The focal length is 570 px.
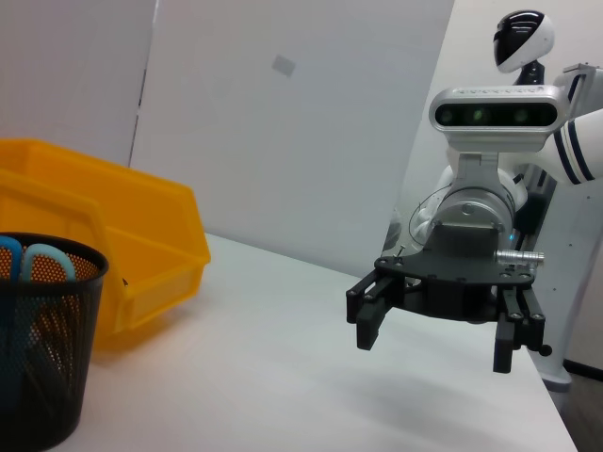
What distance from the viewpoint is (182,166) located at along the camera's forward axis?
34.28 inches

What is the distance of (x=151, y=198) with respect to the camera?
549 mm

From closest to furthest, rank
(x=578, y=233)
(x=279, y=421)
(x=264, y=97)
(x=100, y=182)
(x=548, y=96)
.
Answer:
(x=548, y=96) → (x=279, y=421) → (x=100, y=182) → (x=264, y=97) → (x=578, y=233)

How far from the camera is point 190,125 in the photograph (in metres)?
0.856

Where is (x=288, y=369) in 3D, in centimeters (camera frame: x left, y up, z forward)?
(0.6, -12.5, 50.5)

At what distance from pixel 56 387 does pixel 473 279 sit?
0.841ft

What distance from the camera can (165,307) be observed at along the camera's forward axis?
1.612 feet

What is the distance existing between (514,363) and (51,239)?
1.686 feet

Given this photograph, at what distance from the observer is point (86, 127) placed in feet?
2.437

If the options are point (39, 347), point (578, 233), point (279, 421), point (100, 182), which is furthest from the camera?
point (578, 233)

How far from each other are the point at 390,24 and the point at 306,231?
31.3 cm

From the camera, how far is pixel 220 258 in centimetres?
77.0

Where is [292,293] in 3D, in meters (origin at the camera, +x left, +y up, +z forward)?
(0.004, -0.080, 0.699)

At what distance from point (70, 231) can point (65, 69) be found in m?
0.319

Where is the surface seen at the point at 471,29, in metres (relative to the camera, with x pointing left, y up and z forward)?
(-0.732, 0.828, 2.407)

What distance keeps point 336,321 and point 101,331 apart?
0.938 feet

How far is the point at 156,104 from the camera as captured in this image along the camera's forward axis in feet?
2.815

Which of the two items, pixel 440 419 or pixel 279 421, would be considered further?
pixel 440 419

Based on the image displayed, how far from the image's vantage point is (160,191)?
0.545 meters

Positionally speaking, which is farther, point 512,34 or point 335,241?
point 512,34

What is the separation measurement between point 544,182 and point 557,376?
2.108 feet

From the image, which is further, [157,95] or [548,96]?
[157,95]

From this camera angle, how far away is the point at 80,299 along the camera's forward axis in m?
0.320
